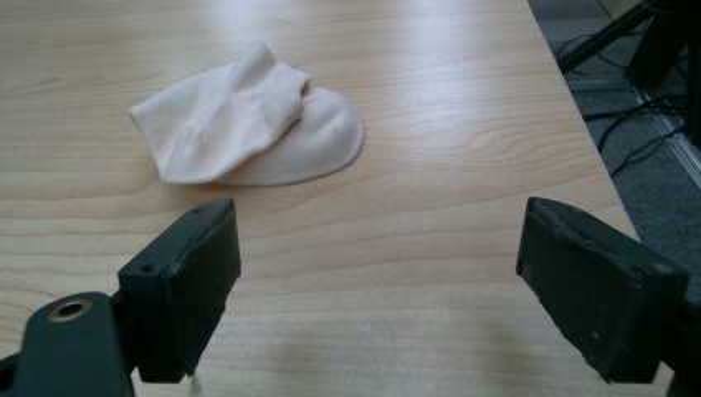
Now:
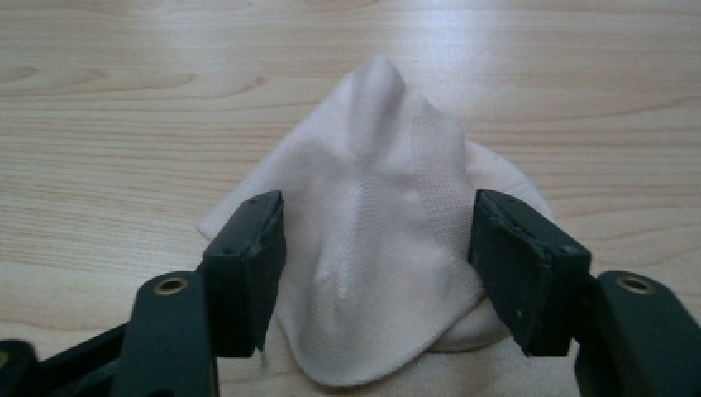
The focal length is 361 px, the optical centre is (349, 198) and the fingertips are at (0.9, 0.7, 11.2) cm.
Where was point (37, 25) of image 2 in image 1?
[63, 55]
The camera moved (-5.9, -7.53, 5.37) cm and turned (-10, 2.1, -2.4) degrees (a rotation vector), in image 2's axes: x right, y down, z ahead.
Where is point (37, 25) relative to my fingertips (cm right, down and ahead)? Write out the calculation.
Same point in image 1: (63, 55)
Lens distortion: small
With the camera's turn undone = (63, 55) rotated by (10, -2.1, 2.4) degrees = (20, -45)
Disparity in y = -45 − 25 = -70 px
Pixels from centre = -45 − 198 = -243 px
Depth = (focal length × move down − pixels from centre × move ahead) ÷ disparity = (361 × (-7.53) − (-243) × 5.37) ÷ (-70) = (-2718.33 − (-1304.91)) ÷ (-70) = -1413.42 ÷ (-70) = 20.2 cm
Right of the camera ≈ -17.6 cm
Down from the camera ≈ -9.8 cm
Offset = (right, down, depth) − fingertips = (-17.6, -9.8, 20.2) − (0.9, 0.7, 11.2) = (-18.5, -10.5, 9.0) cm
If I closed now, would that point be between the fingertips? no
